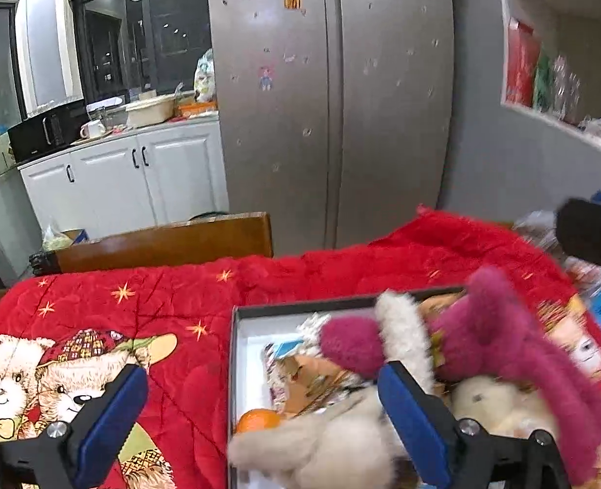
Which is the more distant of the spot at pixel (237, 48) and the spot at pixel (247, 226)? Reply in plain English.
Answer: From the camera's viewpoint, the farther of the spot at pixel (237, 48) and the spot at pixel (247, 226) is the spot at pixel (237, 48).
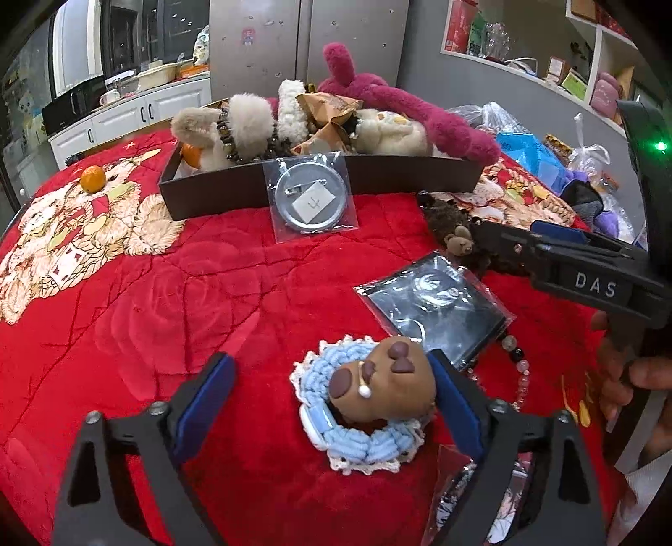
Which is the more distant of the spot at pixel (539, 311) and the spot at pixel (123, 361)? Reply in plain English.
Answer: From the camera's viewpoint, the farther of the spot at pixel (539, 311) and the spot at pixel (123, 361) is the spot at pixel (539, 311).
